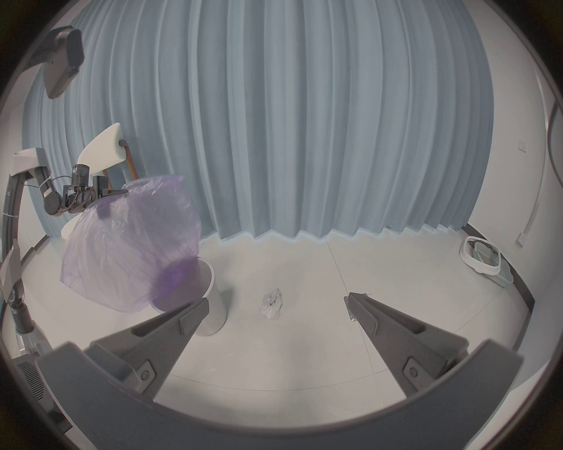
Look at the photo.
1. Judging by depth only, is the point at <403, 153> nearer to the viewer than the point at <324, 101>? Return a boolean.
False
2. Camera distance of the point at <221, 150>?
68.5 centimetres
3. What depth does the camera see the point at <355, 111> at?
58.6 centimetres
